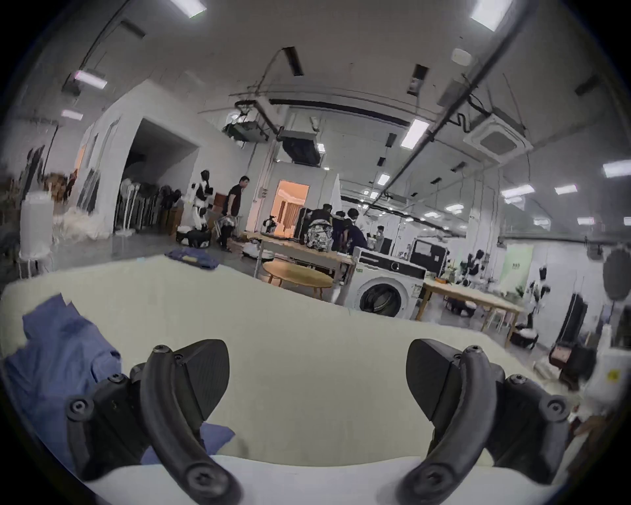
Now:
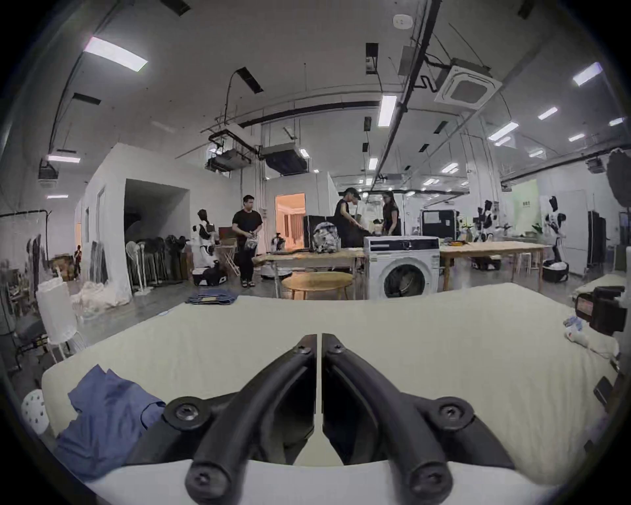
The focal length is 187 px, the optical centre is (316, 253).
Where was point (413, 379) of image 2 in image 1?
[376, 393]
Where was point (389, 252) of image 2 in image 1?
[376, 267]
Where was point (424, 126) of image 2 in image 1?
[443, 160]
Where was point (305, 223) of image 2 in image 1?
[301, 214]
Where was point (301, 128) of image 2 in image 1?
[326, 123]
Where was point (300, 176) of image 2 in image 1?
[310, 168]
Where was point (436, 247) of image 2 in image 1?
[421, 277]
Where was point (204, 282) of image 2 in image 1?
[186, 241]
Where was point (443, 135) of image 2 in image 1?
[459, 175]
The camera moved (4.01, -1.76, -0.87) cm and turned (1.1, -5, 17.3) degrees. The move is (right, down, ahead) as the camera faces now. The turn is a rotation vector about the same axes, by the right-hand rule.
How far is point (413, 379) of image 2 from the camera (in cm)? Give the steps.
Same point in image 1: (376, 393)
Lens distortion: too large to triangulate
Depth ≈ 34.1 cm
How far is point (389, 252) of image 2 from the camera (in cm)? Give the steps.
Same point in image 1: (376, 267)
Lens distortion: small
With the camera's turn undone = (376, 267) rotated by (-1.1, 5, -17.3) degrees = (396, 249)
Parallax in x = 396 - 389 = 7 px, too small to triangulate
Depth ≈ 133.8 cm
